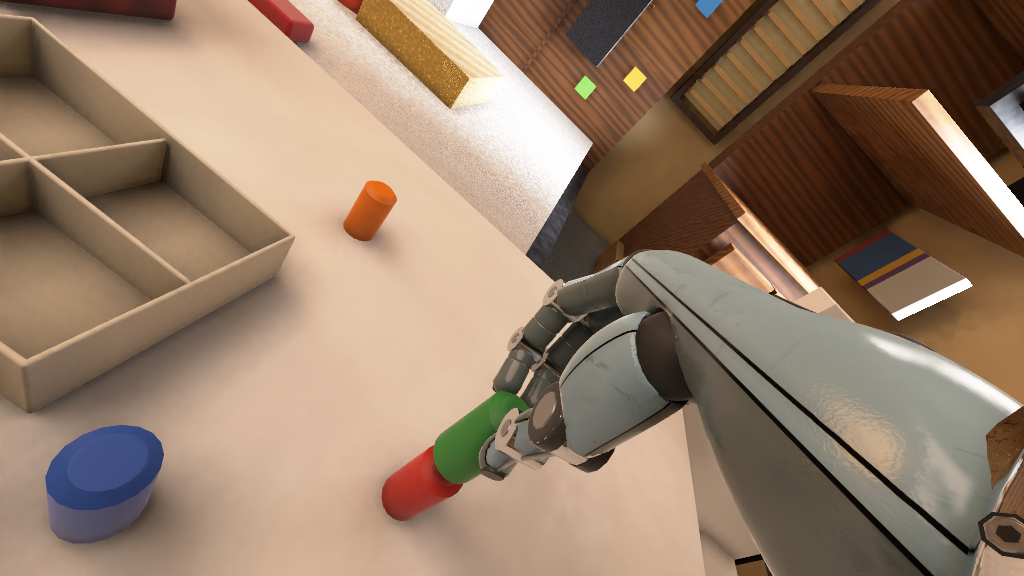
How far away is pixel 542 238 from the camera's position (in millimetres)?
1550

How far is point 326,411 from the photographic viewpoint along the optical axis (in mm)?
250

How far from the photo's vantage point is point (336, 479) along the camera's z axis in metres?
0.230

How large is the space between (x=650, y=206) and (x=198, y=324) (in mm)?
3092

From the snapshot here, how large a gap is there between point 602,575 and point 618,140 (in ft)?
8.724

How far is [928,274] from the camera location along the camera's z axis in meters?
1.635

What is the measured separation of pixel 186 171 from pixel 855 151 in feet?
9.518

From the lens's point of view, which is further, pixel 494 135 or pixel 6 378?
pixel 494 135

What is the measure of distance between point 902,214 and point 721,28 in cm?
151.6

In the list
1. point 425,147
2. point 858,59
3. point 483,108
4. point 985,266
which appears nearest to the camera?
point 425,147

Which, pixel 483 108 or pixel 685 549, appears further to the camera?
pixel 483 108

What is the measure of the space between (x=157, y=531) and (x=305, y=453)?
0.068 meters

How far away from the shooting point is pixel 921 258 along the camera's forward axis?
1712 mm

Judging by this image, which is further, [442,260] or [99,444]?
[442,260]

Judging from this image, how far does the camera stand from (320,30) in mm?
1022

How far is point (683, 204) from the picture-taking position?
231.5 cm

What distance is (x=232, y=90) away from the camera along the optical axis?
37.4cm

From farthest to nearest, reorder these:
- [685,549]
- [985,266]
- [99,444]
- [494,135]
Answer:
[985,266] > [494,135] > [685,549] > [99,444]

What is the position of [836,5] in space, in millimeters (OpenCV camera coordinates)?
(1823, -1587, 2144)

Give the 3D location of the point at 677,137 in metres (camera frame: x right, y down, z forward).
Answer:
(1.172, -1.065, 2.702)

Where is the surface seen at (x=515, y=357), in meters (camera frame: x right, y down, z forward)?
(0.002, 0.037, 0.203)

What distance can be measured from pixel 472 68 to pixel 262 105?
3.546 feet

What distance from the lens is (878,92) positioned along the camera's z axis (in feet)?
4.964
